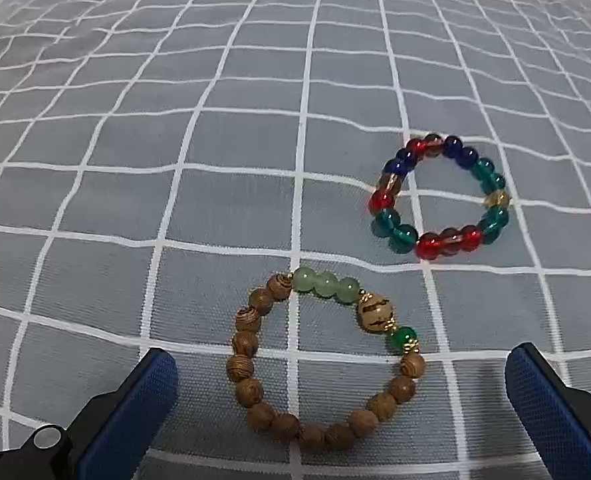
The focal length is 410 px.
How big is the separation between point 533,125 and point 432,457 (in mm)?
188

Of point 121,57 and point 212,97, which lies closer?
point 212,97

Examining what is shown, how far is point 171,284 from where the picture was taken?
136mm

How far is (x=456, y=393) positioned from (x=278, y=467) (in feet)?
0.194

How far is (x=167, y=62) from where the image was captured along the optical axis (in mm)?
219

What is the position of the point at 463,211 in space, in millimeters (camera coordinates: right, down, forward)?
(70, -12, 160)

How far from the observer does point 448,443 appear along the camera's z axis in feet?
0.348

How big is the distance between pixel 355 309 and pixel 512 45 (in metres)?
0.265

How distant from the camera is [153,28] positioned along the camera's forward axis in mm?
251

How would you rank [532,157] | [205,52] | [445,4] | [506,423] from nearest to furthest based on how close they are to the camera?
[506,423] < [532,157] < [205,52] < [445,4]

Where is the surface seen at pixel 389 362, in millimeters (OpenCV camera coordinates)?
(29, 39, 122)

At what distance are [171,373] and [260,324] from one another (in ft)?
0.110

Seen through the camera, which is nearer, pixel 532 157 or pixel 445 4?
pixel 532 157

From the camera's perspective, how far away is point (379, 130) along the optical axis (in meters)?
0.184

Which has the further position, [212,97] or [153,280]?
[212,97]

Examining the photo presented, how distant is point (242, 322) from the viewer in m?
0.125

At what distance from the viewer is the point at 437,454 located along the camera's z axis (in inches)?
4.11

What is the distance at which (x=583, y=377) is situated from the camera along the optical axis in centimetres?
11.6

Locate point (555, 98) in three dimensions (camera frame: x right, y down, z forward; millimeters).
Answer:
(172, -97, 222)

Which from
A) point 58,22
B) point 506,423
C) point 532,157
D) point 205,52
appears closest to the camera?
point 506,423

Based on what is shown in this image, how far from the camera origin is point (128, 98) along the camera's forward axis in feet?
0.645

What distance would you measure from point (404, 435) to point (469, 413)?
0.022 meters

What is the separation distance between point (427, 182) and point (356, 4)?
0.193 metres
